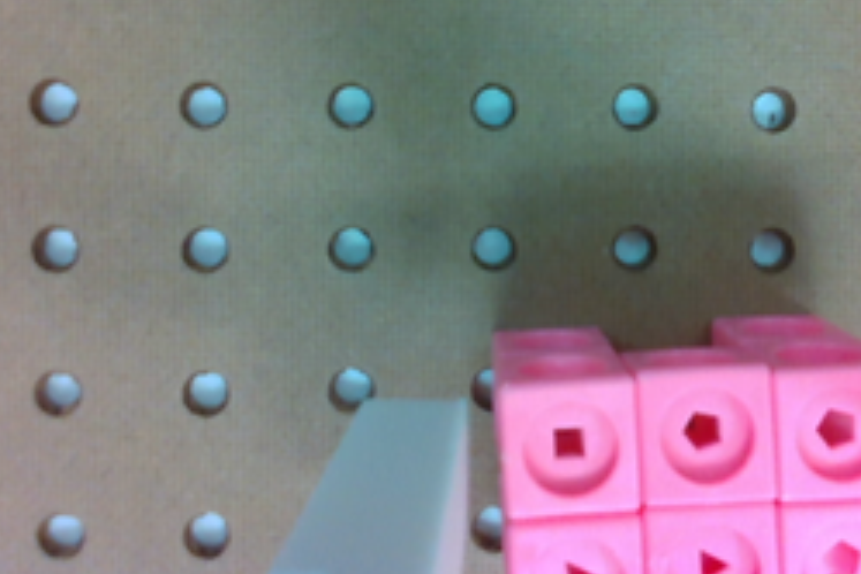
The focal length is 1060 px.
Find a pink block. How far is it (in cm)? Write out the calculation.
Location: (703, 395)
Edges: (639, 431), (774, 420)
Apparent span = sqrt((774 - 639)^2 + (431 - 420)^2) = 135 px
True span: about 1.9 cm
Distance from the camera = focal length * true span / apparent span = 1060 * 1.9 / 135 = 14.9 cm
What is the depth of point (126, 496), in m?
0.188
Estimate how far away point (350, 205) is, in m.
0.188
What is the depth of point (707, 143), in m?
0.191
